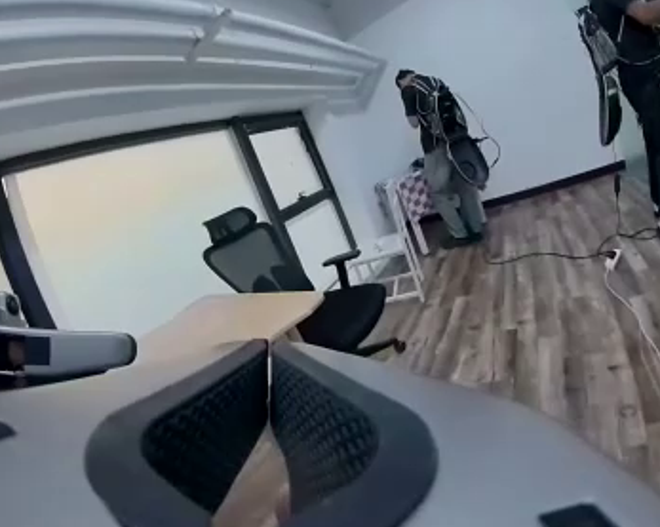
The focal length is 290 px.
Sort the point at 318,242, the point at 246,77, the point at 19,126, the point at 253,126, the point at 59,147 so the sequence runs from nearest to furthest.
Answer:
the point at 19,126 < the point at 59,147 < the point at 246,77 < the point at 253,126 < the point at 318,242

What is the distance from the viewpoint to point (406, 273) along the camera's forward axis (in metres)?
2.606

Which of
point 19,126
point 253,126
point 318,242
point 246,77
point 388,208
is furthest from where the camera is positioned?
point 388,208

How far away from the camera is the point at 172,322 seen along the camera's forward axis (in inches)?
47.81

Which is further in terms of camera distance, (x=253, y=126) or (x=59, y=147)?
(x=253, y=126)

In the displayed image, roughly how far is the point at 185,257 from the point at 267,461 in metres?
1.225

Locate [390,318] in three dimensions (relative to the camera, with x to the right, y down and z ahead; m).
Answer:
(0.428, 0.390, 2.067)

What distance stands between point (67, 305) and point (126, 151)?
96.3 centimetres

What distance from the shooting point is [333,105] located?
2.765 meters

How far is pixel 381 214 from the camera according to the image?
10.481 ft

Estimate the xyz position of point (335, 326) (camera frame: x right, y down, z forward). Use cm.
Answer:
(2.8, 28.3, 131.7)

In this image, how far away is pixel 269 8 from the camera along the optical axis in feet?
6.436

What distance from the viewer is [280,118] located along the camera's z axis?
7.984 ft

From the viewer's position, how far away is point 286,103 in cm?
227.2

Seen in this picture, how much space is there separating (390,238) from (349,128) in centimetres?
148.0

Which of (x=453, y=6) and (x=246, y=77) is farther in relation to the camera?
(x=453, y=6)

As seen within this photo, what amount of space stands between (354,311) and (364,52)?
2.542 metres

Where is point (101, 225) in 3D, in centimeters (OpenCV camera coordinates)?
(-123.3, -16.3, 125.2)

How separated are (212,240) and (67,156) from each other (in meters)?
0.948

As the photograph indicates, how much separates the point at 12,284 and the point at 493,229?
353.4 centimetres

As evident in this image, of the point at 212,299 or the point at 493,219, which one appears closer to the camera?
the point at 212,299

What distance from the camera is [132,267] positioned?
1.386 meters

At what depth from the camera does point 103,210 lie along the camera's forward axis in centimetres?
126.2
